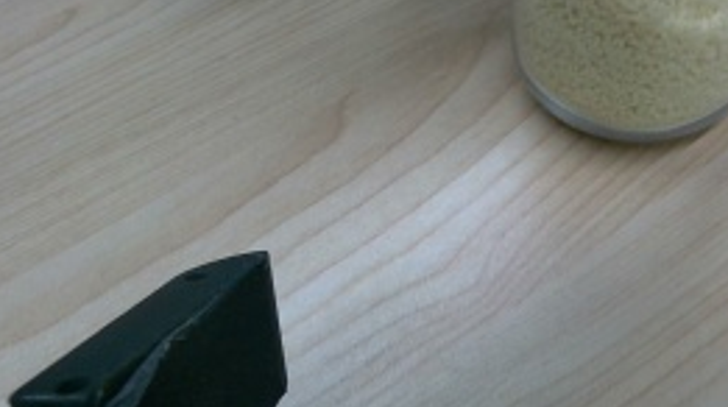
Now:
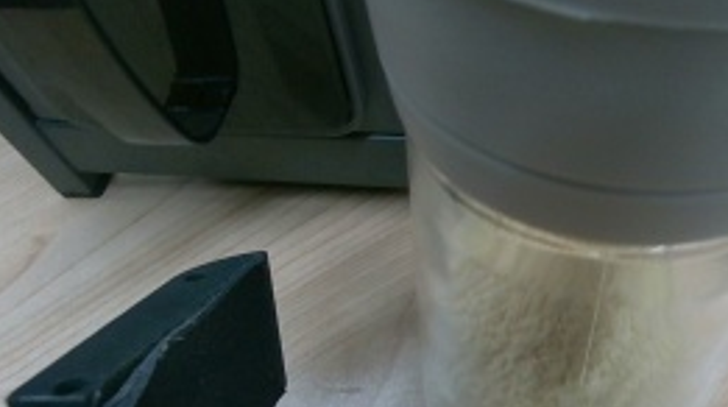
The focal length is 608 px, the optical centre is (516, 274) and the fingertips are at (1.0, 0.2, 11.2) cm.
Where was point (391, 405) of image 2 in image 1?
[479, 83]
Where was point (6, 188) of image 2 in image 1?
out of view
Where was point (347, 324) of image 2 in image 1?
[437, 30]
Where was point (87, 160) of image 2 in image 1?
out of view
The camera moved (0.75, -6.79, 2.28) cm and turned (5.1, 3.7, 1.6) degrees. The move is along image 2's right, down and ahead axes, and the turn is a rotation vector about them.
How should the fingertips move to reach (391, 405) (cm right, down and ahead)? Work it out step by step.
Same point in image 1: (479, 83)
Lens distortion: small
Without the rotation = (479, 83) rotated by (-5.1, -3.7, -1.6) degrees = (436, 142)
Parallax in y = 142 - 405 = -263 px
Pixels from centre = 142 - 274 = -132 px
Depth = (focal length * move down - pixels from centre * move ahead) / parallax = (608 * (-6.79) - (-132) * 2.28) / (-263) = (-4128.32 - (-300.96)) / (-263) = -3827.36 / (-263) = 14.6 cm
Right of the camera = (x - centre x) * depth / focal length = (391 - 516) * 14.6 / 608 = -3.0 cm
Down from the camera = (y - centre y) * depth / focal length = (405 - 274) * 14.6 / 608 = 3.1 cm
Offset = (right, down, depth) - fingertips = (-3.0, 3.1, 14.6) - (1.0, 0.2, 11.2) = (-4.0, 2.9, 3.4) cm
Is that point where the fingertips would close? no
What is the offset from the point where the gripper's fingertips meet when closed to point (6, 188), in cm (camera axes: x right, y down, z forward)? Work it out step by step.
Same point in image 1: out of view, so can't triangulate
Depth: about 18.4 cm
Right of the camera: about -15.6 cm
Down from the camera: about -2.6 cm
Offset = (right, down, depth) - fingertips = (-15.6, -2.6, 18.4) - (1.0, 0.2, 11.2) = (-16.6, -2.8, 7.2) cm
Is that point where the fingertips would close? no
